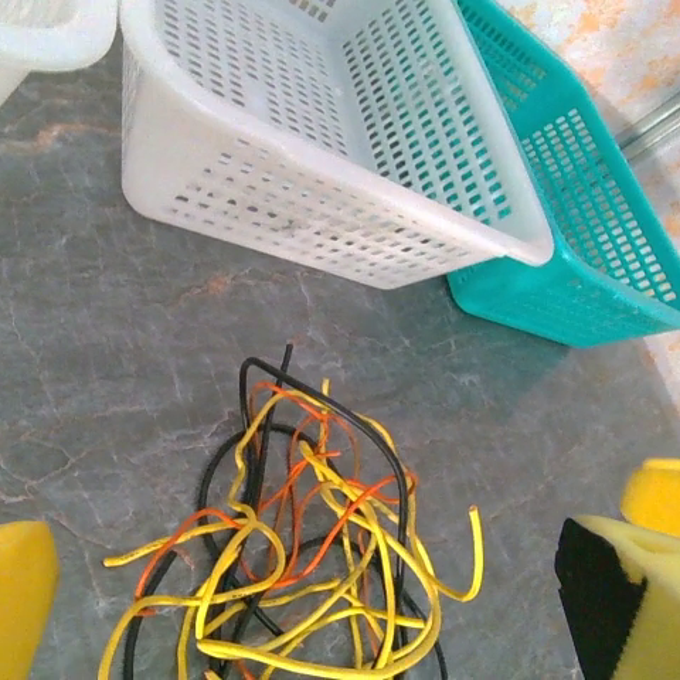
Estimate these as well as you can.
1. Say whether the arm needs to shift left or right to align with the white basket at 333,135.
right
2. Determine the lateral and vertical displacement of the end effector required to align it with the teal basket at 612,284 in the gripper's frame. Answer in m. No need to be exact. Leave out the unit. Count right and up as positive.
(0.20, -0.05)
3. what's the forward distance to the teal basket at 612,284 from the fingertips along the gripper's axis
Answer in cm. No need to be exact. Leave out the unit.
27
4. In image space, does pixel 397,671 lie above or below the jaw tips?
below
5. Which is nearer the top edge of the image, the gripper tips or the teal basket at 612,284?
the teal basket at 612,284
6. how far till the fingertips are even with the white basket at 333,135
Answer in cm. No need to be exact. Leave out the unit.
39
